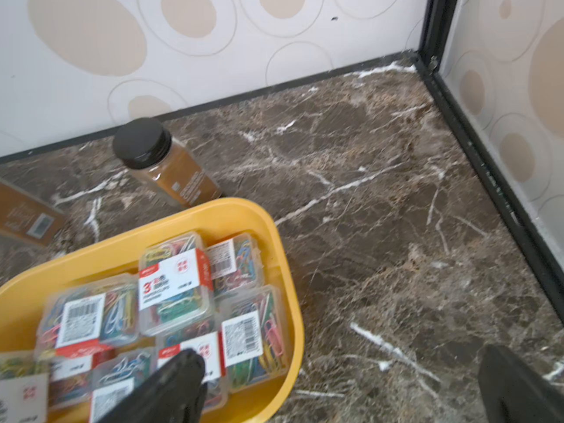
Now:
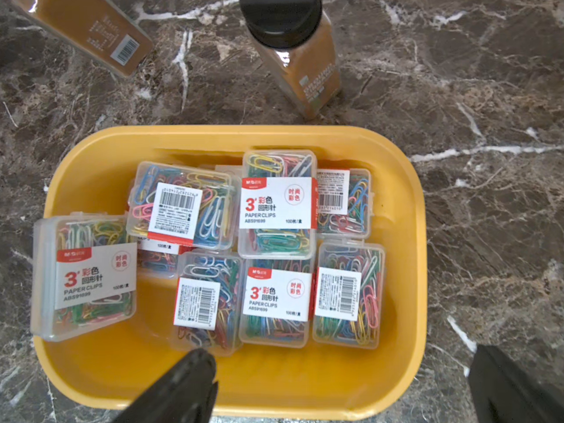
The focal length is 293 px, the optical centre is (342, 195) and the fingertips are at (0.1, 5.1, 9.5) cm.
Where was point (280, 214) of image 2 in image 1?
[173, 285]
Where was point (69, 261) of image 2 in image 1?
out of view
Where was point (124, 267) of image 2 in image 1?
[32, 399]
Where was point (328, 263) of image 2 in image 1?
[230, 317]
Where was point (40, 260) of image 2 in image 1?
out of view
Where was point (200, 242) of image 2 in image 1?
[107, 338]
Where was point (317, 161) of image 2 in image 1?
[202, 238]
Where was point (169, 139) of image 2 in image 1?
[73, 265]
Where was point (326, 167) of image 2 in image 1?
[214, 243]
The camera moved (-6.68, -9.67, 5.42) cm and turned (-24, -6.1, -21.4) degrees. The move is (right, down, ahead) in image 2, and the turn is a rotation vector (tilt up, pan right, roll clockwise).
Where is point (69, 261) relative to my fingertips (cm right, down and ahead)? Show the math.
Same point in image 1: out of view, so can't triangulate
Depth ≈ 17.8 cm
Right of the camera ≈ -16.7 cm
Down from the camera ≈ 3.7 cm
Offset = (right, down, depth) - fingertips = (-16.7, 3.7, 17.8) - (0.1, 5.1, 9.5) = (-16.8, -1.4, 8.3) cm
Between the fingers? no
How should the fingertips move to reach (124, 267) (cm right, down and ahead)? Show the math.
Same point in image 1: (32, 399)
Lens distortion: small, but non-square pixels can throw off triangulation
Depth ≈ 20.8 cm
Right of the camera ≈ -15.6 cm
Down from the camera ≈ 4.8 cm
Offset = (right, down, depth) - fingertips = (-15.6, 4.8, 20.8) - (0.1, 5.1, 9.5) = (-15.7, -0.3, 11.3) cm
Between the fingers? no
